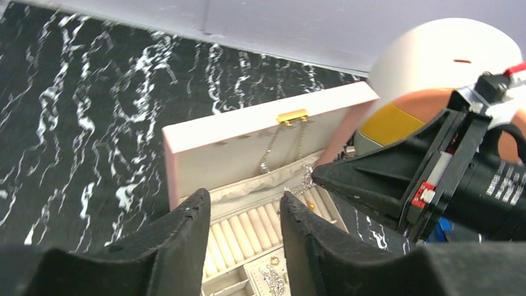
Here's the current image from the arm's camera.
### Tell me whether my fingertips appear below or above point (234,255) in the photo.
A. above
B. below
A

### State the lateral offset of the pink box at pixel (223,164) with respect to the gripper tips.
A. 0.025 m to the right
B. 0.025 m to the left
B

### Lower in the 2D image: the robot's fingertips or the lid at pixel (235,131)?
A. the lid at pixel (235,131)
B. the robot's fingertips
B

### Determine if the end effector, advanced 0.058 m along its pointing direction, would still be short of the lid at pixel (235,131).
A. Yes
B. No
A

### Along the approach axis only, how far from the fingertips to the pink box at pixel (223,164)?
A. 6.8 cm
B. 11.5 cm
B

